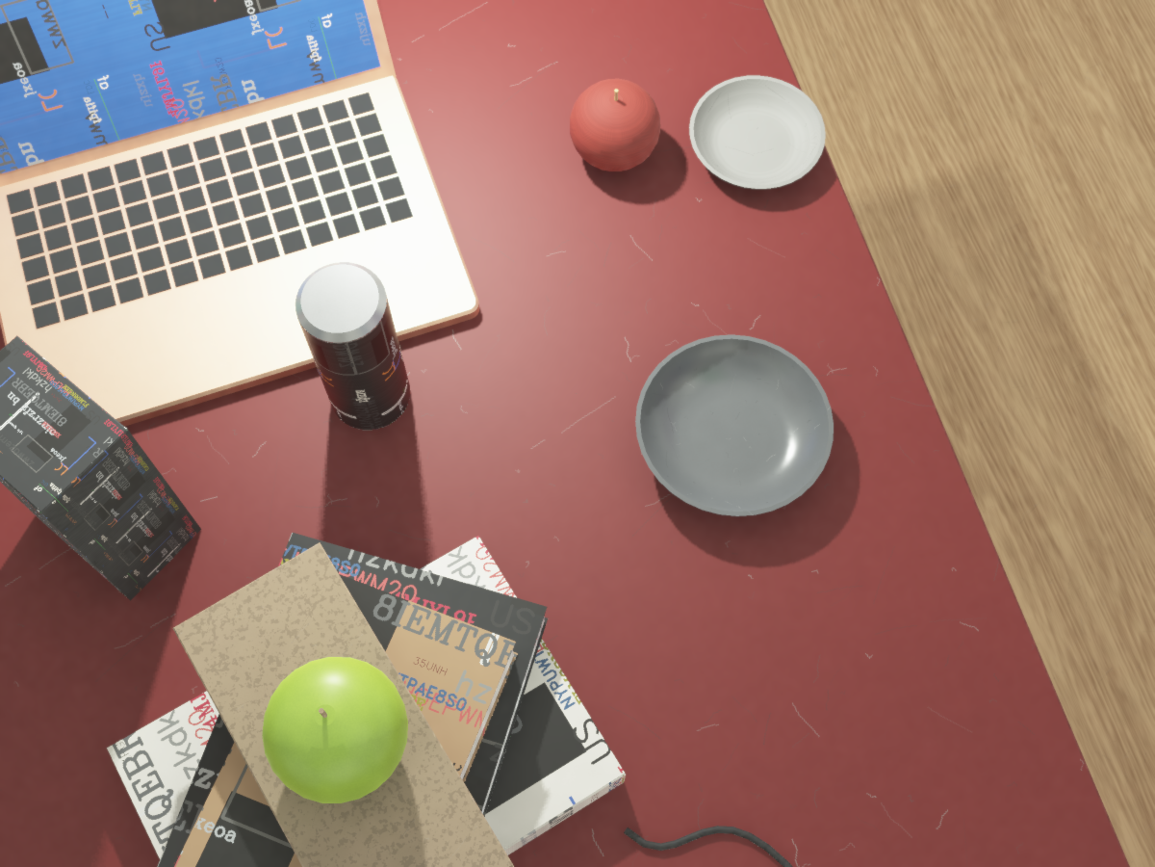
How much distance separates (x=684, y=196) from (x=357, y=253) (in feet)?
0.77

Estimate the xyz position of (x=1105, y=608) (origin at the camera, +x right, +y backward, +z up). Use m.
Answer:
(0.641, -1.701, -0.212)

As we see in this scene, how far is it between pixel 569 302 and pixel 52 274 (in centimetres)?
35.3

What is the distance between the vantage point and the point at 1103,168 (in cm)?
195.2

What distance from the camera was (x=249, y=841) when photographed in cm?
74.2

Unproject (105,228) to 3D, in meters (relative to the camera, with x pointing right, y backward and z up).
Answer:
(-0.326, -0.967, 0.141)

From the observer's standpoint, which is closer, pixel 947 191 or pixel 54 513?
pixel 54 513

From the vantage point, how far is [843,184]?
1941 millimetres

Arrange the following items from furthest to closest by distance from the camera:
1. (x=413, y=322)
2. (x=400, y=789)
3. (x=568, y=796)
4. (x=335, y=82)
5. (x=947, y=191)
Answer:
1. (x=947, y=191)
2. (x=335, y=82)
3. (x=413, y=322)
4. (x=568, y=796)
5. (x=400, y=789)

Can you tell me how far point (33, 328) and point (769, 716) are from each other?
1.790 ft

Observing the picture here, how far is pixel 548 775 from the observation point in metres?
0.81

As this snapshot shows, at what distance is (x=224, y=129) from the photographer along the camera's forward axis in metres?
1.00

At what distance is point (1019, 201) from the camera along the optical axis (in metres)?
1.93

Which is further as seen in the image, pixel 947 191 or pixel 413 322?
pixel 947 191

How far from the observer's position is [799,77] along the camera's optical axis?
2.01m

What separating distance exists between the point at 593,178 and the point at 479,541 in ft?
0.96

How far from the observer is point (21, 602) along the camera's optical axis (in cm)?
87.5
